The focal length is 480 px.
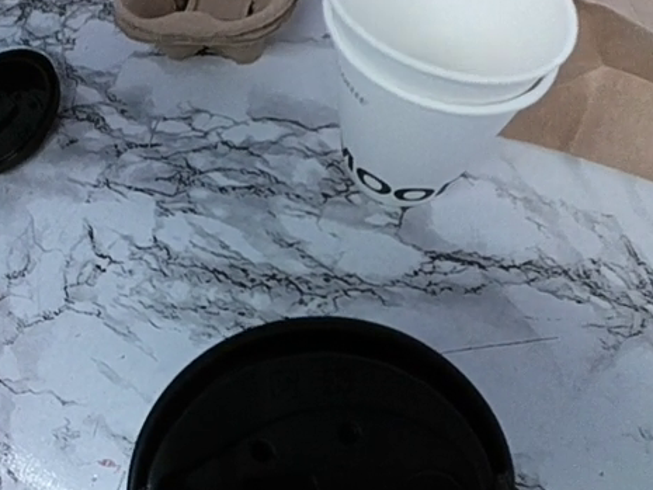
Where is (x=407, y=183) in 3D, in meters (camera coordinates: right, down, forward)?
(0.037, -0.028, 0.216)

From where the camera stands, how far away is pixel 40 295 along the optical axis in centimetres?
22.9

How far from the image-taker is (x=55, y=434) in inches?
8.12

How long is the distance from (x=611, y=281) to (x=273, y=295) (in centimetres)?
18.9

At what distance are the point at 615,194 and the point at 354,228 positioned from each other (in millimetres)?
167

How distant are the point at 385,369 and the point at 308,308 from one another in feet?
0.464

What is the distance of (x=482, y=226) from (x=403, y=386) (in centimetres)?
17.7

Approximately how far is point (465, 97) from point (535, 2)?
5.5 centimetres

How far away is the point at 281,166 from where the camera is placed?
0.257 meters

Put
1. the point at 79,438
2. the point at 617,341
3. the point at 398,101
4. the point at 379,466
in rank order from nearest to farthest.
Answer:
the point at 379,466
the point at 398,101
the point at 79,438
the point at 617,341

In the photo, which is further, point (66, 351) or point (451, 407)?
point (66, 351)

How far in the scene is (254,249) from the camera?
24.2 centimetres

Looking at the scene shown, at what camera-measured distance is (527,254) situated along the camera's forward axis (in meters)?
0.247

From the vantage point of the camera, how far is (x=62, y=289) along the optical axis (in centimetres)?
23.1

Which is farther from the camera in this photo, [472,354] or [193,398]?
[472,354]

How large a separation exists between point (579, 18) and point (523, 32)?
0.177 ft

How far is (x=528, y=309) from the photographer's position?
0.237m

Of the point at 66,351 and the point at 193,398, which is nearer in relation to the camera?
the point at 193,398

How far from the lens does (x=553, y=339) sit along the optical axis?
9.16 inches

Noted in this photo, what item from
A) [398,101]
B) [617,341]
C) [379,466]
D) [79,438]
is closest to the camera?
[379,466]

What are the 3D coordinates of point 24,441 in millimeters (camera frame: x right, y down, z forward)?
(-157, 100, 203)

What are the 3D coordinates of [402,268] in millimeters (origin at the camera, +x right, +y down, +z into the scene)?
(38, 12, 241)

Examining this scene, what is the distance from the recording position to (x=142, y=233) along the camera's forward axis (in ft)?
0.795
